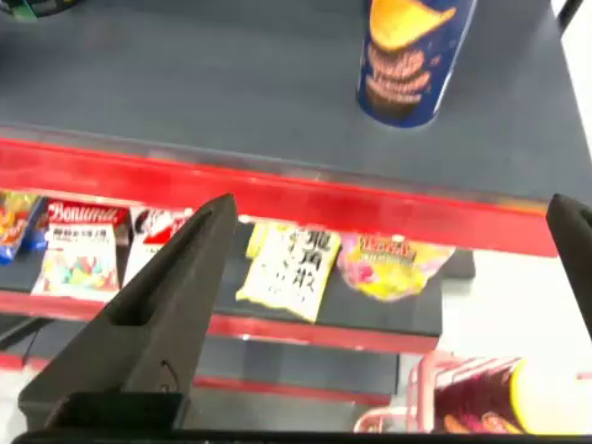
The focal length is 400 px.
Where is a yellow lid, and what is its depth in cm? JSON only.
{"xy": [543, 400], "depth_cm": 32.1}
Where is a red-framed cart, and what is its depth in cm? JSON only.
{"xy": [424, 370], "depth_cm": 41.9}
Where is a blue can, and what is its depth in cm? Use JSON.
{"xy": [410, 56], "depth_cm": 24.3}
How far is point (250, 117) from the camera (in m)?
0.285
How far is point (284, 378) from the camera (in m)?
0.962
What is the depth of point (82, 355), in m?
0.070
